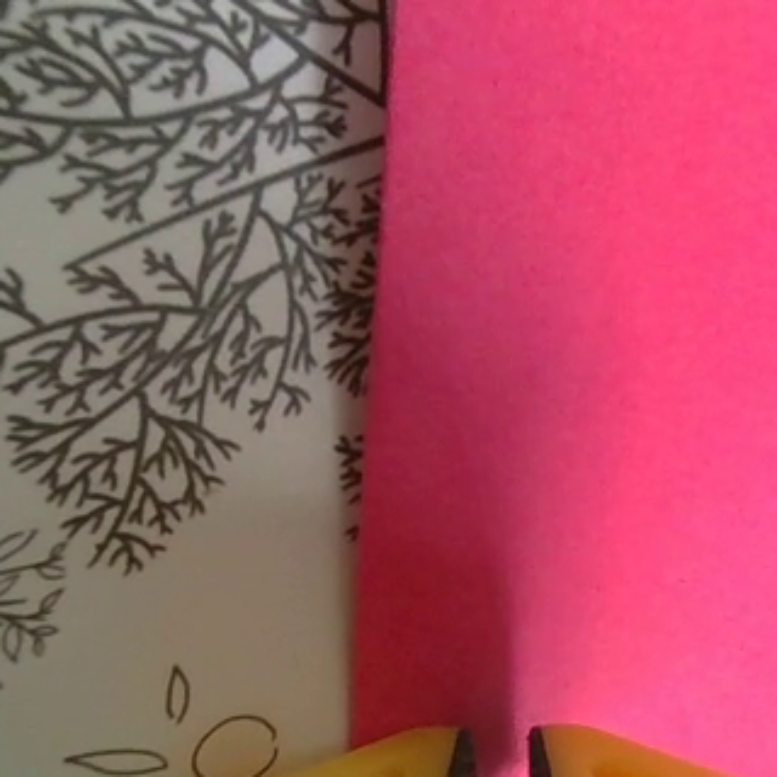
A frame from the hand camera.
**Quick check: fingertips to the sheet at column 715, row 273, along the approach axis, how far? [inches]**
0.7 inches.

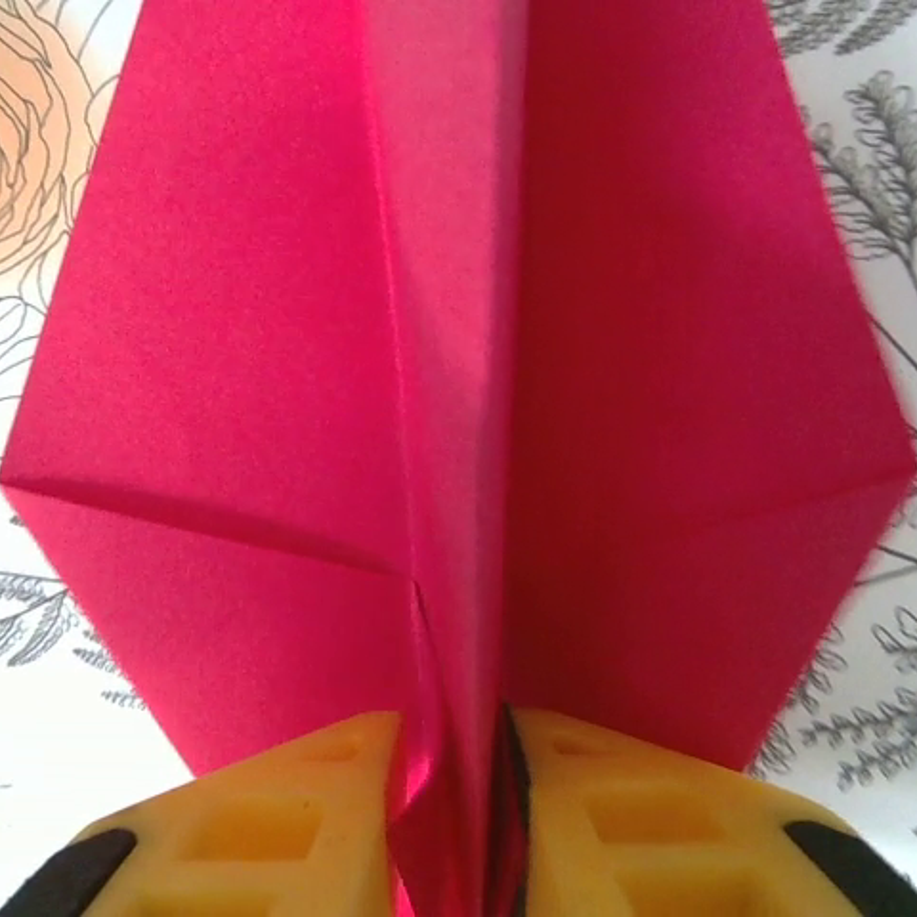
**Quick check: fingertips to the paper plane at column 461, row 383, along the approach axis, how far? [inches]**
0.6 inches.

